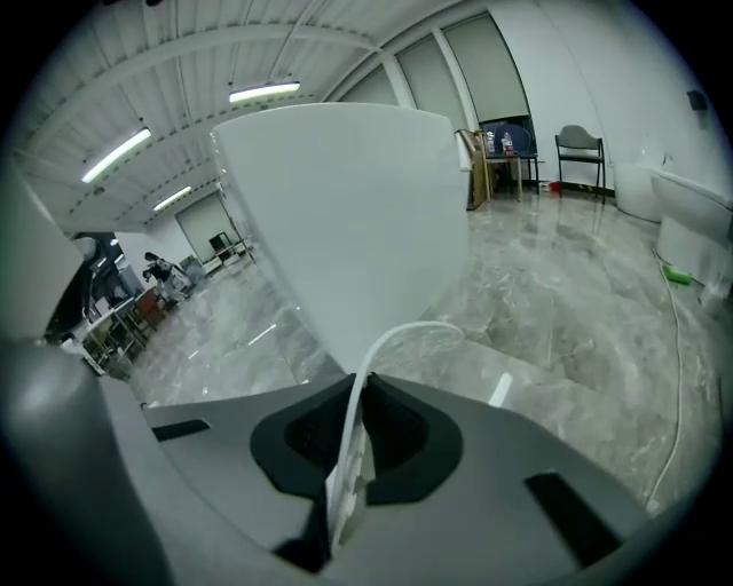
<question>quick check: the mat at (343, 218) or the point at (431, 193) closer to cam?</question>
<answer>mat at (343, 218)</answer>
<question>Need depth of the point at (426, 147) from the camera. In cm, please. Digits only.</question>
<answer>38.1</answer>
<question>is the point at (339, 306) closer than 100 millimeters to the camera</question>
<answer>no</answer>
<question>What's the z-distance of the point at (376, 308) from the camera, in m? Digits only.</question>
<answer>0.408</answer>
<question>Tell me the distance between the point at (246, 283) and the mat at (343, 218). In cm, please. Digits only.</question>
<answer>190.7</answer>
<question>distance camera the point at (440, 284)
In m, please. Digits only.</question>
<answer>0.580</answer>
